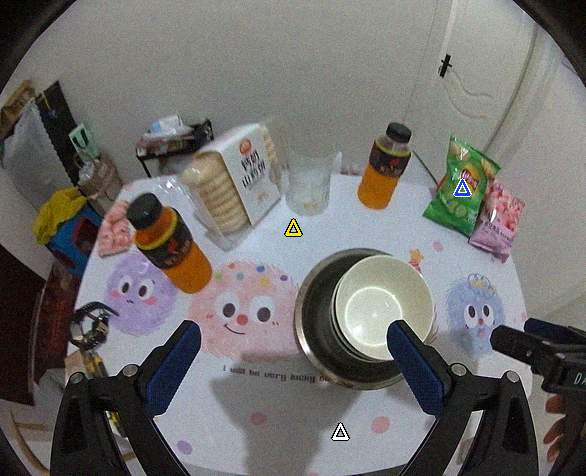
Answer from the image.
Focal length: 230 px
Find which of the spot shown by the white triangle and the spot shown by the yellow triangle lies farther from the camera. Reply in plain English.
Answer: The spot shown by the yellow triangle is deeper.
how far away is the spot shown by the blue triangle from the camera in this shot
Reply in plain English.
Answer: It's roughly 0.334 m from the lens.
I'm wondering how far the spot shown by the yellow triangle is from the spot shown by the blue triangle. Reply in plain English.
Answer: Looks like 0.341 m.
